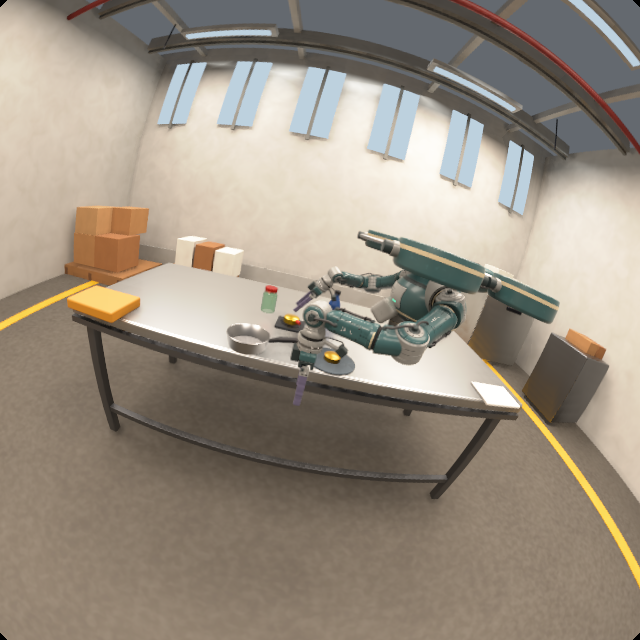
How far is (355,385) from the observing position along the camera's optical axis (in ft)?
3.282

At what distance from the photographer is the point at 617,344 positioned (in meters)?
2.046

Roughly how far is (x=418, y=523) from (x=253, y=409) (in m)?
1.371

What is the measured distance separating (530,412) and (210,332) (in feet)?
12.157

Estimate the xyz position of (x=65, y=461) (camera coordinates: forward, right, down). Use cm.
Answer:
(88.1, -143.7, 79.9)

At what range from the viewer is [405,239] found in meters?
0.585

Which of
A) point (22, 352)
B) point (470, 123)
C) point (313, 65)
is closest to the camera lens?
point (22, 352)

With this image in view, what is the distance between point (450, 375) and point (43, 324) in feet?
11.943

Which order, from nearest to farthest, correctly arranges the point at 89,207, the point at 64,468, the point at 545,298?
the point at 545,298, the point at 64,468, the point at 89,207

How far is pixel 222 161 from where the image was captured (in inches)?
158.03

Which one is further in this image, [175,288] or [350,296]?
[350,296]

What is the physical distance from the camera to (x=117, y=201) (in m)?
3.859

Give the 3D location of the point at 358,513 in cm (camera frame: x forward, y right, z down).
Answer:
(123.7, 21.6, 108.8)

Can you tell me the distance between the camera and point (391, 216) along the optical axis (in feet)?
14.251

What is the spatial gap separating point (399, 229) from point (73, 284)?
539.9 cm

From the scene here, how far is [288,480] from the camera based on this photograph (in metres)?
1.370

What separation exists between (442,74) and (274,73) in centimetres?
288.4

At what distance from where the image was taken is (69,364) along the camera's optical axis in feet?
5.049

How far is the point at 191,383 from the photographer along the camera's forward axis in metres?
1.920

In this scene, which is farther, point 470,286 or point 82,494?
point 82,494

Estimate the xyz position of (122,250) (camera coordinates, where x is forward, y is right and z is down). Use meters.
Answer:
(3.136, -2.901, -1.021)

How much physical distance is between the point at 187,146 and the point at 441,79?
14.855ft

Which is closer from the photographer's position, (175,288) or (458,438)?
(175,288)
